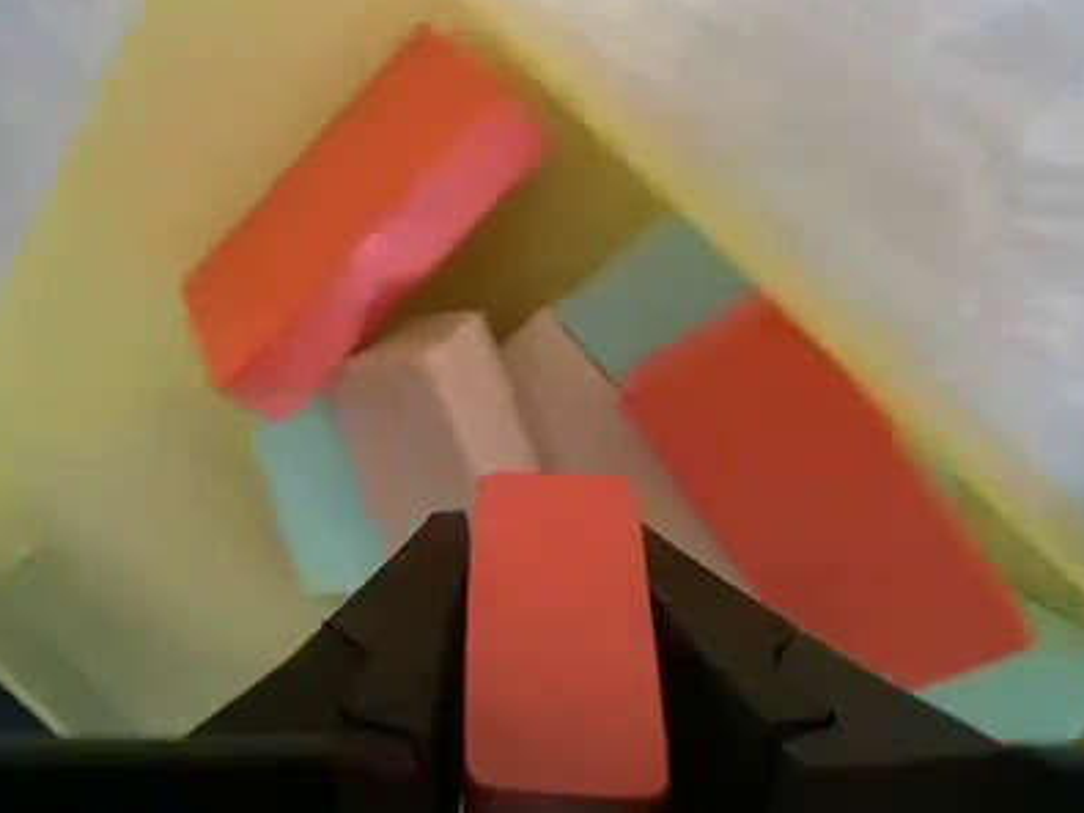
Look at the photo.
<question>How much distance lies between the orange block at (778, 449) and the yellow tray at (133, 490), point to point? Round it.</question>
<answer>Straight line: 15 cm.</answer>
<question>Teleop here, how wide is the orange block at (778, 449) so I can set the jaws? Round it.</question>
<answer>I'd estimate 3 cm.</answer>
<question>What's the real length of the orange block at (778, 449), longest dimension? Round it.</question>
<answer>Best guess, 6 cm.</answer>
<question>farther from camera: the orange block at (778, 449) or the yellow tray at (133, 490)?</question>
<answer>The yellow tray is more distant.</answer>
